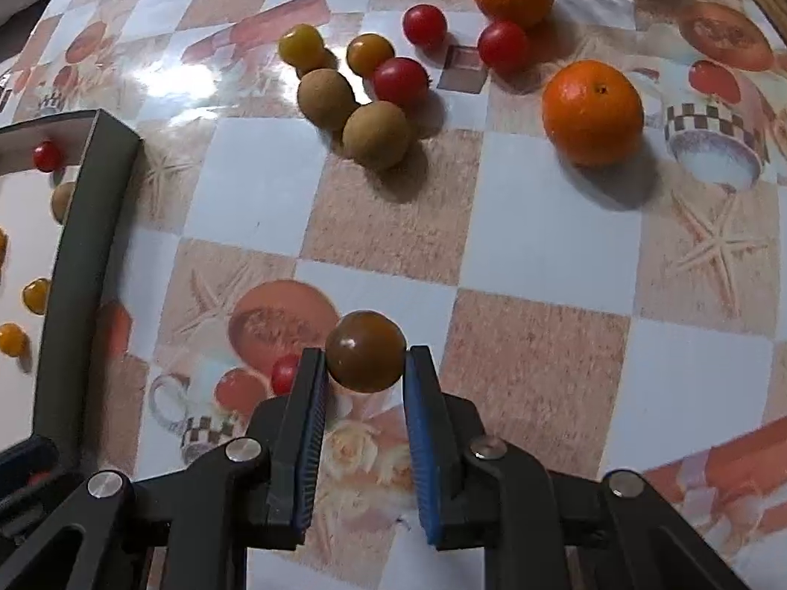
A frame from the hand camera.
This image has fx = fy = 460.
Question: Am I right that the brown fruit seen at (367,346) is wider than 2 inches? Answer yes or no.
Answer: no

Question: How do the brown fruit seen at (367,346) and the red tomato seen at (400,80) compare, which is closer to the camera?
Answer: brown fruit

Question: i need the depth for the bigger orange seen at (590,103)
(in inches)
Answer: 5

